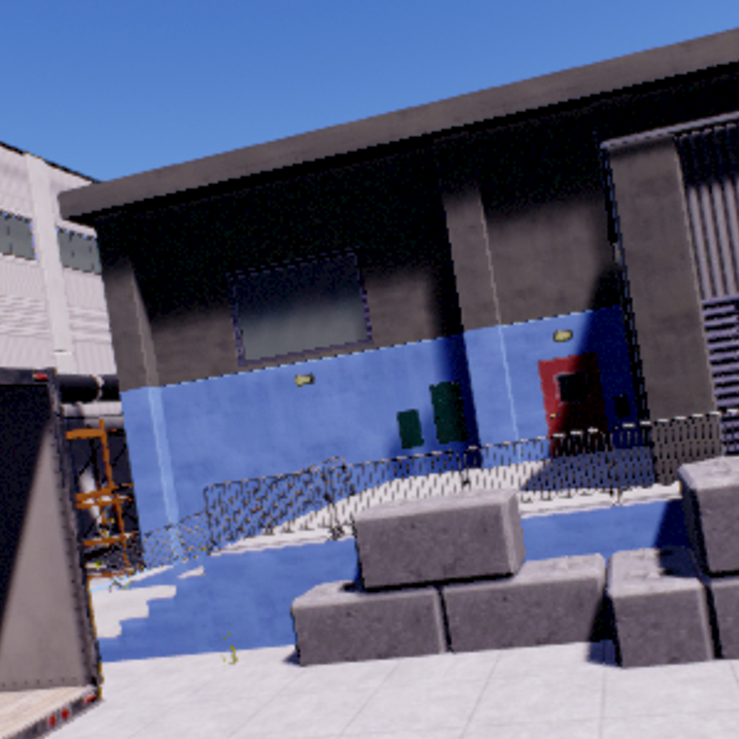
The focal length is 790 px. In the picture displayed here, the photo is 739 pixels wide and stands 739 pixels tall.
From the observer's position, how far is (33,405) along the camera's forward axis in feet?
23.5

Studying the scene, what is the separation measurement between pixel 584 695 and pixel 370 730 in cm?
209

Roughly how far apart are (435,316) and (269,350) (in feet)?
15.9

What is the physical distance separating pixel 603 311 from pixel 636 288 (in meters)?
8.25

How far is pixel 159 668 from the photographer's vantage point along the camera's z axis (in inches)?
442

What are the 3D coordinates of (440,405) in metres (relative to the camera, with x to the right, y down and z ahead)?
(1.93, 0.98, 20.61)

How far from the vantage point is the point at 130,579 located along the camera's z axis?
21.3m

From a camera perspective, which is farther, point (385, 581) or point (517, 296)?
point (517, 296)

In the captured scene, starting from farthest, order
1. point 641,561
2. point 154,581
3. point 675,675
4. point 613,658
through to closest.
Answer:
point 154,581 > point 641,561 > point 613,658 > point 675,675

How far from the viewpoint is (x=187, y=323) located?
23173 millimetres

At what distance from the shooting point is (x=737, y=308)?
11.1 metres

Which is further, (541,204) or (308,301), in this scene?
(308,301)

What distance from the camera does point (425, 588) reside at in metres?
9.64

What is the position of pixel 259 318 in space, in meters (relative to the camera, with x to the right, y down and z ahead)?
(-2.96, -1.35, 22.62)

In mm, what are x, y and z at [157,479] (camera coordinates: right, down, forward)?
(-5815, 3157, 22787)

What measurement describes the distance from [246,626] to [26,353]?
21503mm

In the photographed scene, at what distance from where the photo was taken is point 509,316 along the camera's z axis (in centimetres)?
2002

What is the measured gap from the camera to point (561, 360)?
1969 centimetres

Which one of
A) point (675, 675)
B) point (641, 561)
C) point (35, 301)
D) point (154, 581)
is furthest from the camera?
point (35, 301)

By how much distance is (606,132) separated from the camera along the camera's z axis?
1919 centimetres

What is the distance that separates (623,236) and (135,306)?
15550 millimetres

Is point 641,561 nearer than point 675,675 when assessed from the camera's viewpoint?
No

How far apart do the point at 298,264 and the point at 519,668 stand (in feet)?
50.7
